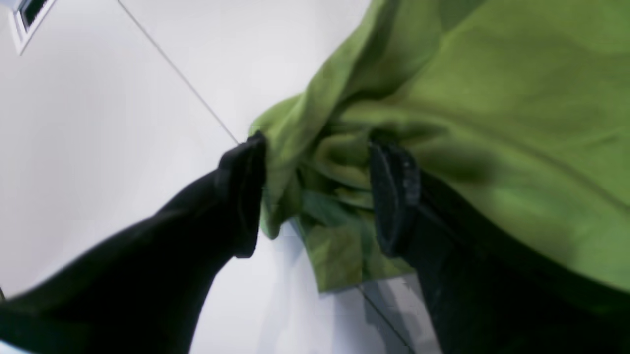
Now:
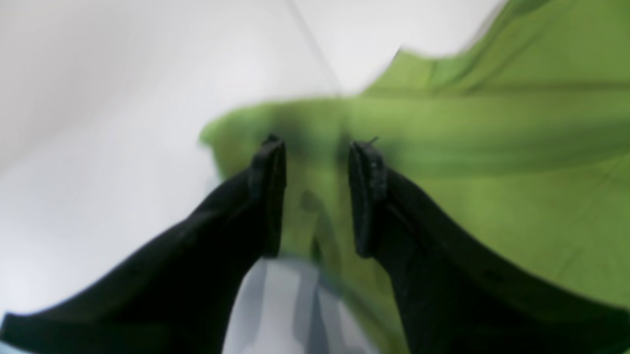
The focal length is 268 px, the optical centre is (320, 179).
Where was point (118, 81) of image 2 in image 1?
[87, 191]
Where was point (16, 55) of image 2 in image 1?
[13, 181]
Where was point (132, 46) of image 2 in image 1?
[91, 157]
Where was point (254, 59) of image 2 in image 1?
[187, 149]
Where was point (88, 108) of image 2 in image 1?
[71, 219]
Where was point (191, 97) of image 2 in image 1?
[144, 196]
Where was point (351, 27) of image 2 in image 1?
[265, 99]
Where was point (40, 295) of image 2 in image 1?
out of view
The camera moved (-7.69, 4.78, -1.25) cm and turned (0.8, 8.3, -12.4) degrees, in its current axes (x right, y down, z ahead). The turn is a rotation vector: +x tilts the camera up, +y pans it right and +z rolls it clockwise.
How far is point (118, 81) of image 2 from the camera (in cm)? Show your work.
Match in image 1: (87, 191)
Lens distortion: small
Corrected for the turn = (87, 191) rotated by (-0.8, -8.3, 12.4) degrees = (12, 134)
Shift in x = 12 - 118 = -106 px
Pixels from centre = 12 - 320 = -308 px
Depth = (focal length * move right - pixels from centre * move ahead) / shift = (268 * (-7.69) - (-308) * (-1.25)) / (-106) = (-2060.92 - 385) / (-106) = -2445.92 / (-106) = 23.1 cm
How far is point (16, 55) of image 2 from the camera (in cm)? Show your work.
Match in image 1: (13, 181)
Lens distortion: too large to triangulate
Depth by eye ~ 24.8 cm
